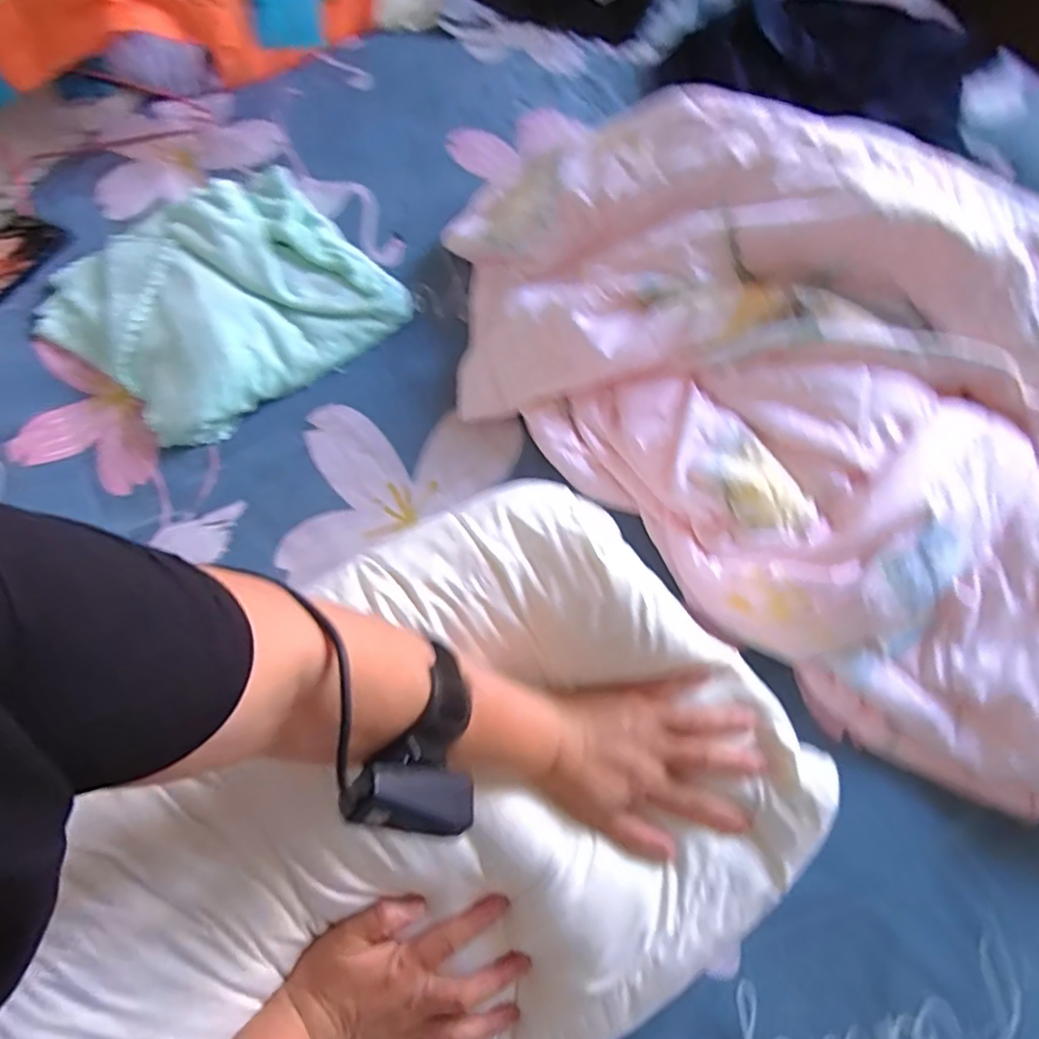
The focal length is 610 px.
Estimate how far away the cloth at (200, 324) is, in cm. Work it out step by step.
Edges: (34, 332), (412, 301)
Real size ≈ 43.9 cm
Size in pixels = √((412 - 34)² + (332 - 301)²) = 379 px
Distance = focal length × real size / size in pixels = 610 × 43.9 / 379 = 70.7 cm
